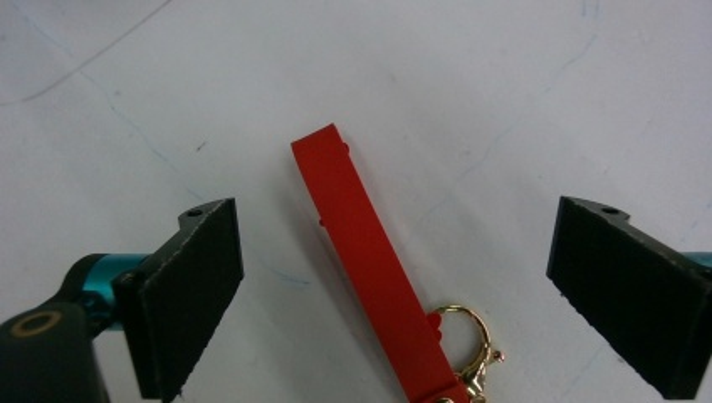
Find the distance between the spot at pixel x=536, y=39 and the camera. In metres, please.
It's roughly 0.14 m from the lens.

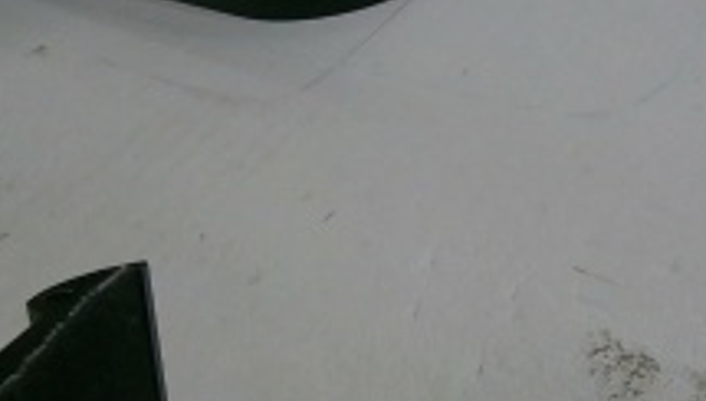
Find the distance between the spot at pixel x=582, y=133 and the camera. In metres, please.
It's roughly 0.24 m from the lens.

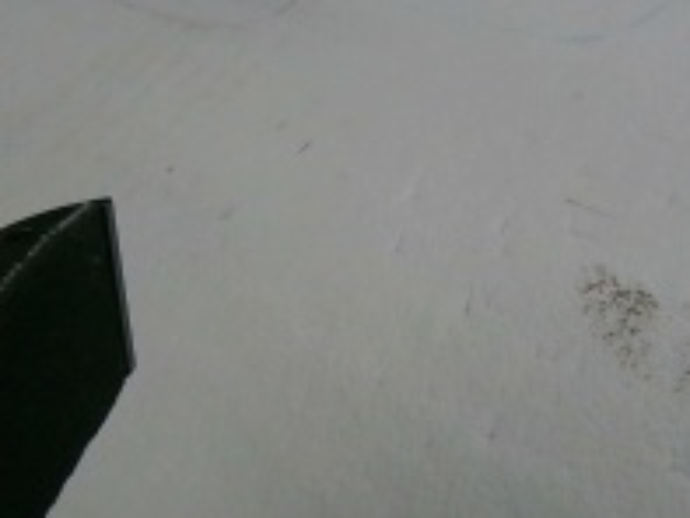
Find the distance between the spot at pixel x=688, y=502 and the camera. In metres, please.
It's roughly 0.15 m from the lens.

